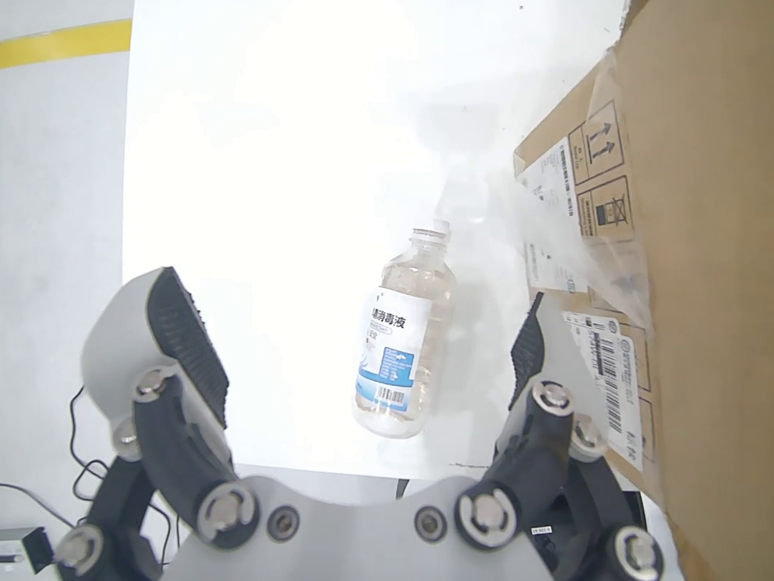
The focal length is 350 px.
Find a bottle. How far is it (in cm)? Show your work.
Location: (404, 343)
Edge pixels: (384, 435), (429, 223)
Apparent size = √((429 − 384)² + (435 − 223)²) = 217 px
Physical size ≈ 17.5 cm
Distance from the camera = focal length × physical size ÷ apparent size = 350 × 17.5 ÷ 217 = 28.2 cm
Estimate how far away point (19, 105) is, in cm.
104.4
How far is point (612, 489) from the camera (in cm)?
7.6
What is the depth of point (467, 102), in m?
0.326
